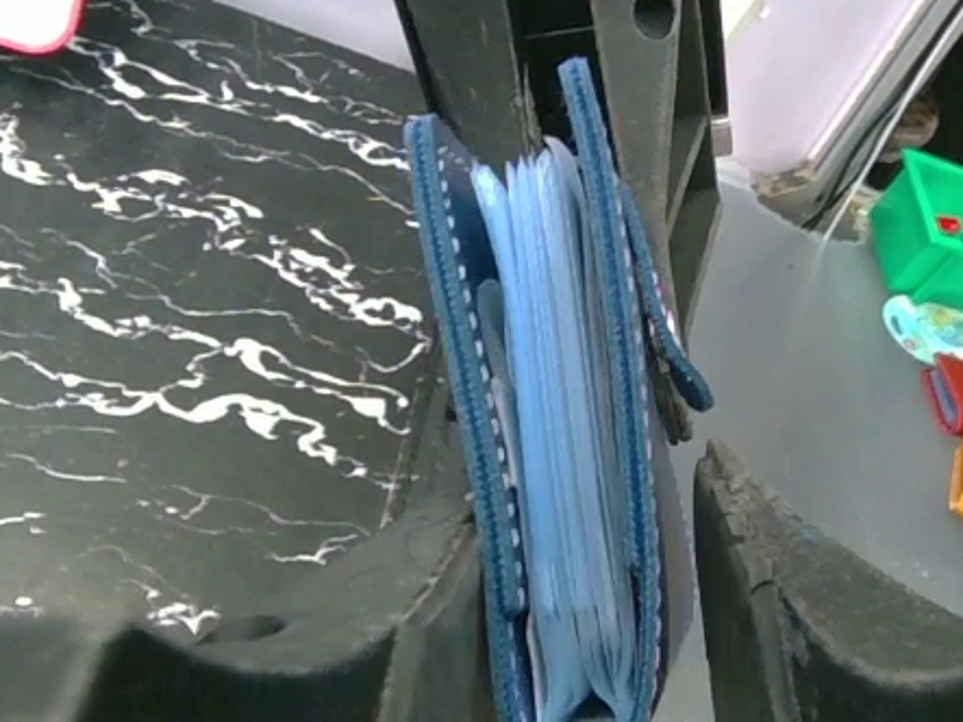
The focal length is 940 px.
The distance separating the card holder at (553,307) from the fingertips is 4.2 centimeters.
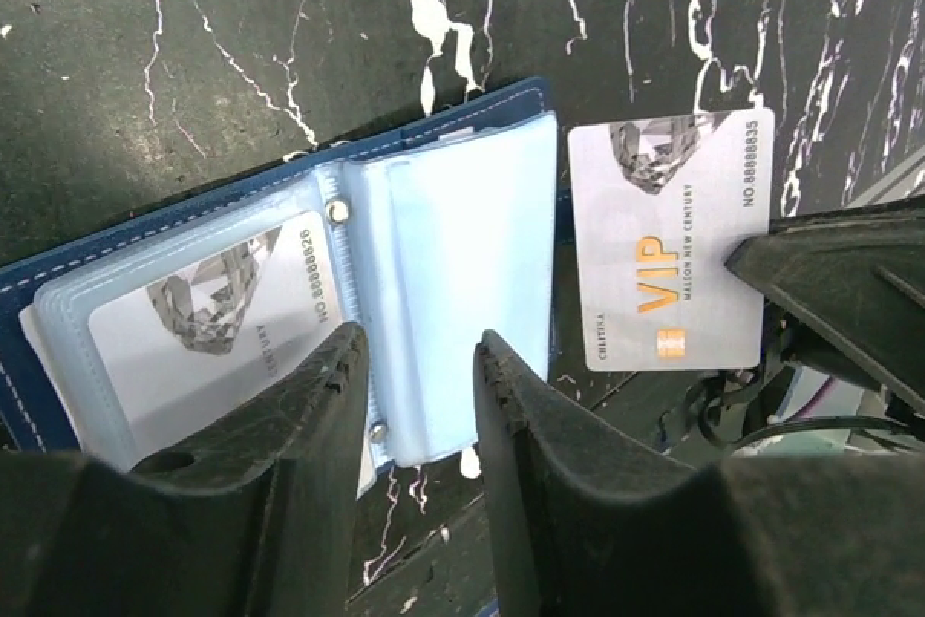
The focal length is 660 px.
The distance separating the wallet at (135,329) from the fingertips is 5.8 centimeters.
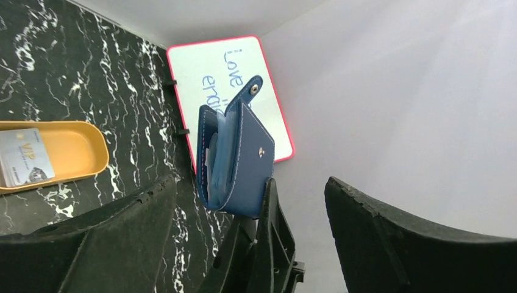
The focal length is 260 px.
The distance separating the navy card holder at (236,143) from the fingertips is 3.2 centimeters.
